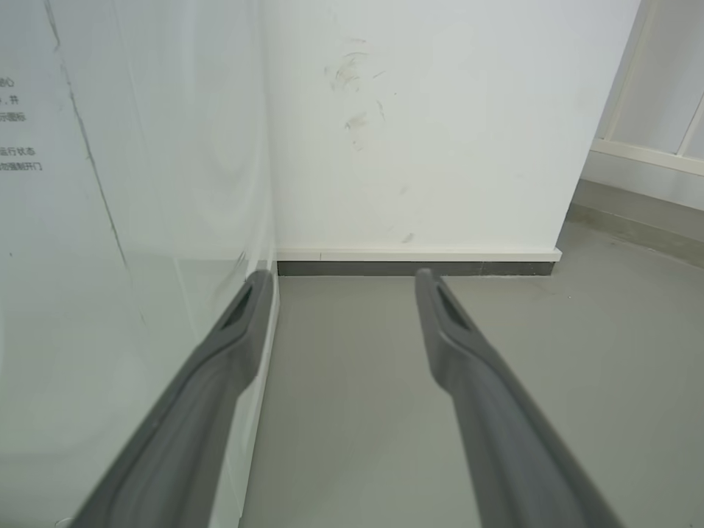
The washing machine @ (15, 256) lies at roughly 17 centimetres from the camera.
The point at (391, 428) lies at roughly 58 centimetres from the camera.
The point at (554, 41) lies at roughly 69 centimetres from the camera.
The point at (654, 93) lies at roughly 112 centimetres from the camera.
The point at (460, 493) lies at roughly 50 centimetres from the camera.
